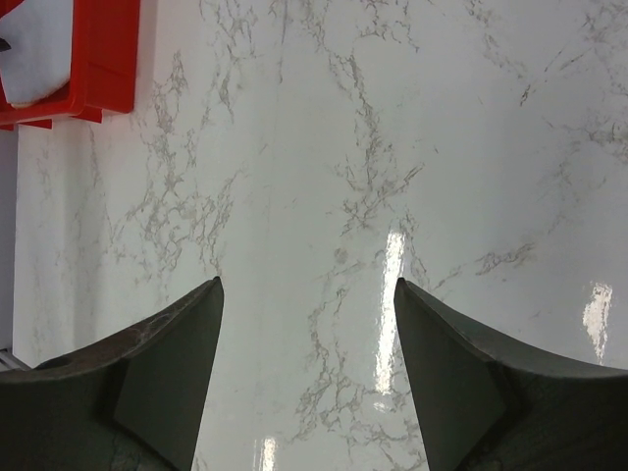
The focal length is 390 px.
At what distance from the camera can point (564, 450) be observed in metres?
0.06

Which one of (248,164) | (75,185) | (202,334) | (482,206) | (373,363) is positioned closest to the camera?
(202,334)

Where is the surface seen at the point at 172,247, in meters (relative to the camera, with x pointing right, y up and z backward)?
(-0.161, -0.013, -0.442)

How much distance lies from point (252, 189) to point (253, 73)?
0.371 feet

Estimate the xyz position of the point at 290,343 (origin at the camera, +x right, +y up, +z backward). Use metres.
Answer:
(-0.019, -0.098, -0.350)

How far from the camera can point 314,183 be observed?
33.4cm

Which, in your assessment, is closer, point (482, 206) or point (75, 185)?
point (482, 206)

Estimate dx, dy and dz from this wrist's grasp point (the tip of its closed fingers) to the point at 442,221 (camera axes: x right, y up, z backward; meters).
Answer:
(0.095, 0.032, -0.126)

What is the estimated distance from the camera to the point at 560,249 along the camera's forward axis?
236mm

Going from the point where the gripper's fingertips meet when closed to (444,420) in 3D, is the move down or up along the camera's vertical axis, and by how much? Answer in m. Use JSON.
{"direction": "down", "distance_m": 0.026}

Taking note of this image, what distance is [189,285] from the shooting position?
1.397ft

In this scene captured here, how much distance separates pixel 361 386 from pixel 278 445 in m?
0.12

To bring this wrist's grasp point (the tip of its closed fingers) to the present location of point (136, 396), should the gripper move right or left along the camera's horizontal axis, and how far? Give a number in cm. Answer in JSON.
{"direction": "left", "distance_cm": 3.4}

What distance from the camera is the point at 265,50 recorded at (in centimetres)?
36.2

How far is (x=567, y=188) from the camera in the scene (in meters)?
0.23

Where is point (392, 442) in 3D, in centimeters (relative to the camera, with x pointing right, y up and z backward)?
(6.3, -16.1, -29.8)

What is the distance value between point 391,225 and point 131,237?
346 millimetres

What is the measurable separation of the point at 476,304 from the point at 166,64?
417mm

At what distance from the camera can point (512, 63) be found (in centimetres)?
24.9

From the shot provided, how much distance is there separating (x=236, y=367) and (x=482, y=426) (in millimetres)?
346

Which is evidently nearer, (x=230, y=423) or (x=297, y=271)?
(x=297, y=271)

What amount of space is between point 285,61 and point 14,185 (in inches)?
24.26

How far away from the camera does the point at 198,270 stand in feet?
1.37

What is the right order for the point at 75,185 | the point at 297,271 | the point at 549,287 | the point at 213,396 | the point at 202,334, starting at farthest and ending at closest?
the point at 75,185
the point at 213,396
the point at 297,271
the point at 549,287
the point at 202,334

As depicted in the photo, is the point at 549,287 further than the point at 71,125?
No

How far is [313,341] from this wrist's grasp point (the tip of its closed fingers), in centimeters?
20.1

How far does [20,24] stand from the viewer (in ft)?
1.83
